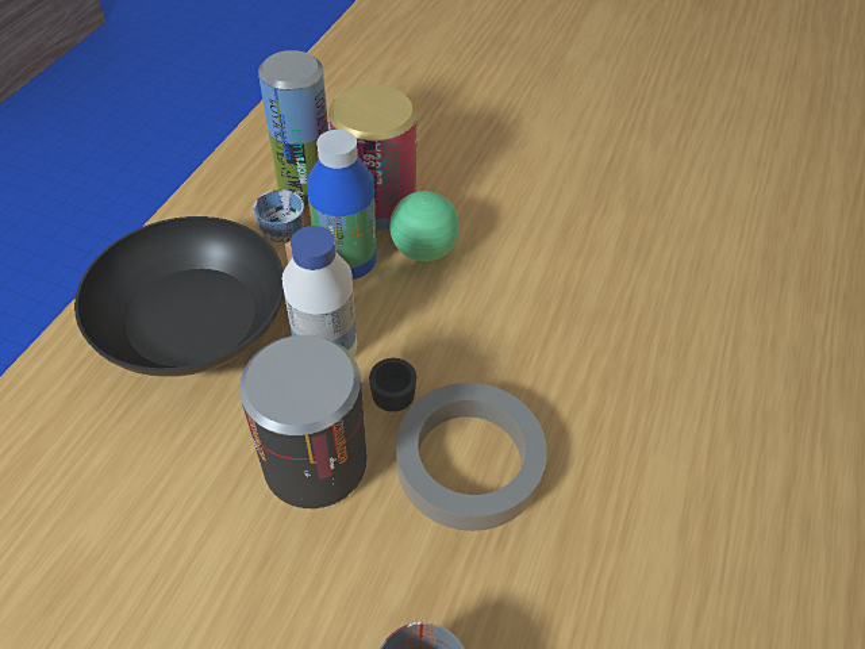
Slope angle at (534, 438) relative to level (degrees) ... 0
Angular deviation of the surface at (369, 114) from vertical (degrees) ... 90
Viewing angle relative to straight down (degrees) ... 38
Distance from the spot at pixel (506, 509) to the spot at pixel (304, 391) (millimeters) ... 159
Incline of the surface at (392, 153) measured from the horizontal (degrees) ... 90
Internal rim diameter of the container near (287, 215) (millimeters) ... 41
